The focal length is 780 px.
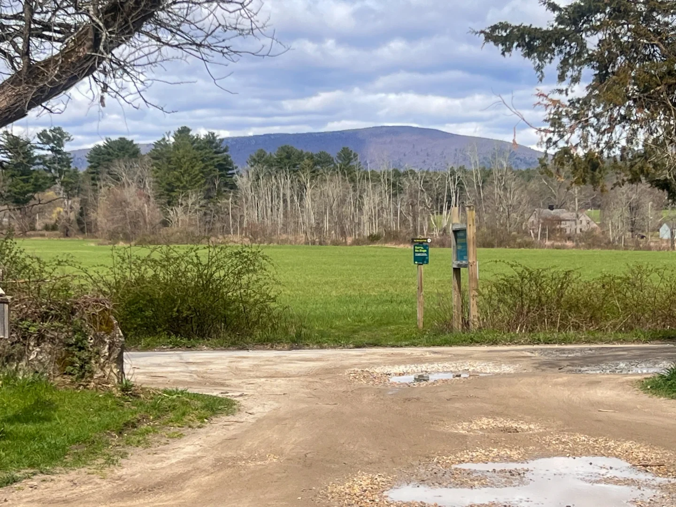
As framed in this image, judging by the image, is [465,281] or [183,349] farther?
[465,281]

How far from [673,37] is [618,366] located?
4970 mm

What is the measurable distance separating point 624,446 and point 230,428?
3.82 meters

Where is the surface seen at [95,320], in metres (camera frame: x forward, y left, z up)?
(9.30, 2.88, -0.79)

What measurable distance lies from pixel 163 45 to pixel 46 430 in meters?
4.23

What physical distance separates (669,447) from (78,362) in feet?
21.1

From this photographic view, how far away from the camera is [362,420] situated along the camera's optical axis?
327 inches

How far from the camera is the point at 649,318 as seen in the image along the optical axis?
1711 centimetres

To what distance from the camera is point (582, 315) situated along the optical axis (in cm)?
1691

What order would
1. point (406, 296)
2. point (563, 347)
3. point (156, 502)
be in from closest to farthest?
point (156, 502) < point (563, 347) < point (406, 296)

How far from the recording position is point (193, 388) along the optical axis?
407 inches

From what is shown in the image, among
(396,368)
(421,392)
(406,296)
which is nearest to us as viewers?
(421,392)

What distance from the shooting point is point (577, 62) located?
13.0 meters

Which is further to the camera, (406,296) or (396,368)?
(406,296)

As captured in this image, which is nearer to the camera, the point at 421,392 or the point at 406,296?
the point at 421,392

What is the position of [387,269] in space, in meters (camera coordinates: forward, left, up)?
(52.00, -3.29, -1.07)

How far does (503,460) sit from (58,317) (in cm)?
549

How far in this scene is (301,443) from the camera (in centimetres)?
736

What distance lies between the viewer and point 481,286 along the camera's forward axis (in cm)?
1848

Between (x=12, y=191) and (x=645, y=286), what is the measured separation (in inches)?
572

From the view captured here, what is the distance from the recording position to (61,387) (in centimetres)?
898

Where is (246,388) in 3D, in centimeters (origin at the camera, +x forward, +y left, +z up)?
(1041, 122, -180)

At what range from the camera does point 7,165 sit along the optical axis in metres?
9.93
